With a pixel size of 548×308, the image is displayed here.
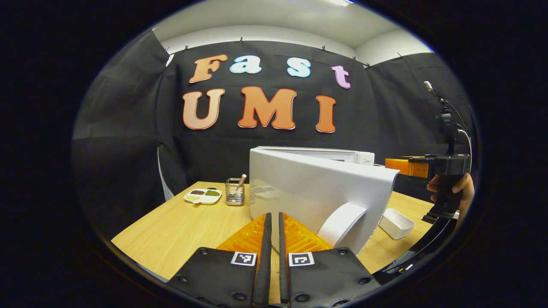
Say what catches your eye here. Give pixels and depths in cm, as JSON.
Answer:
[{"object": "microwave door", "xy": [317, 192], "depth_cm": 16.4}]

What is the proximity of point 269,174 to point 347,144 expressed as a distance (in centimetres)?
86.8

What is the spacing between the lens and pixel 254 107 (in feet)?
2.70

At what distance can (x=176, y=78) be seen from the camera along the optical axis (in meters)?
0.73

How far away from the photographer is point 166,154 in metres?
0.82

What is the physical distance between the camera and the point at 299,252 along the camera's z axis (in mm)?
72

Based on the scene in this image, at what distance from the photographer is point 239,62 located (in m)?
0.78

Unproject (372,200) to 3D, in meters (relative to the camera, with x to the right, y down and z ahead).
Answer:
(0.094, 0.048, 0.099)

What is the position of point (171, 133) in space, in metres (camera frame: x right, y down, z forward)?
(-0.779, -0.201, 0.824)

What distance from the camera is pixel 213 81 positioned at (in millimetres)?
779

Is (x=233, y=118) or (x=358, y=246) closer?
(x=358, y=246)

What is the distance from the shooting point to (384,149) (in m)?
0.91

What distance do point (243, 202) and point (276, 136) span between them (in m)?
0.52

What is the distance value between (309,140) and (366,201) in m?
0.82

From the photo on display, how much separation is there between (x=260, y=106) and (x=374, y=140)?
38.88 inches

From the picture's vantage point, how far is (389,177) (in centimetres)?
8.9

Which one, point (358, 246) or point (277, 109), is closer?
point (358, 246)
